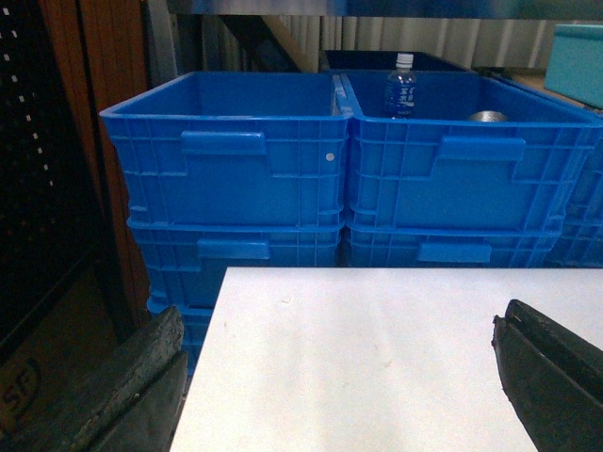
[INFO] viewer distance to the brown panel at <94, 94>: 825 millimeters
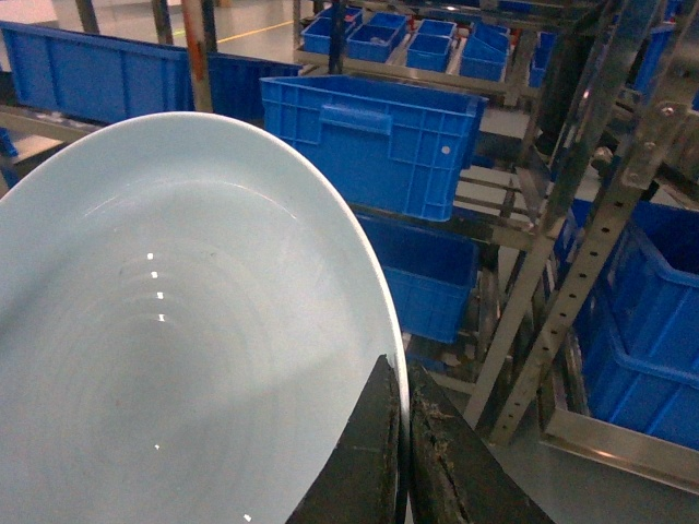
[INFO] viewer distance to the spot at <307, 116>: 665 millimeters
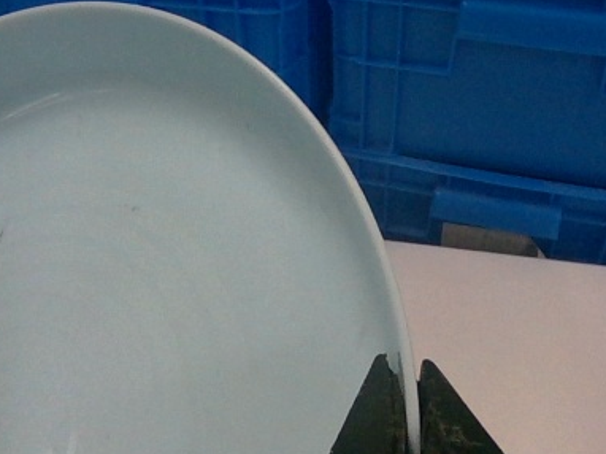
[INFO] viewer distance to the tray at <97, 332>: 133 millimeters
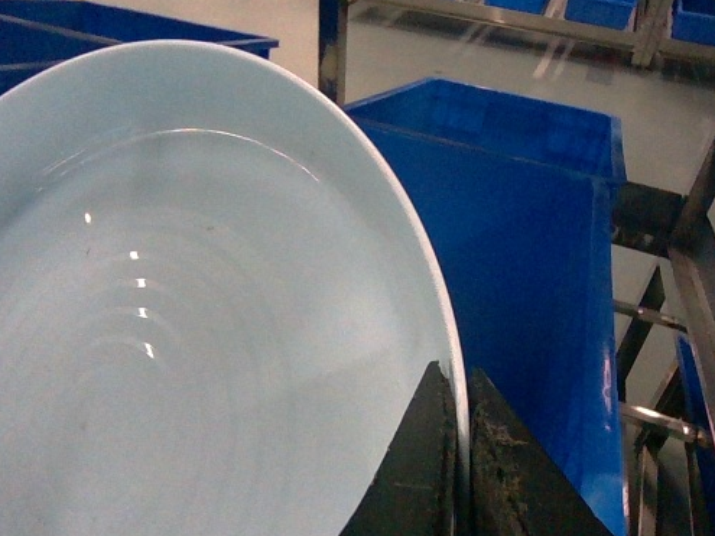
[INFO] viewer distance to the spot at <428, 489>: 71 millimeters
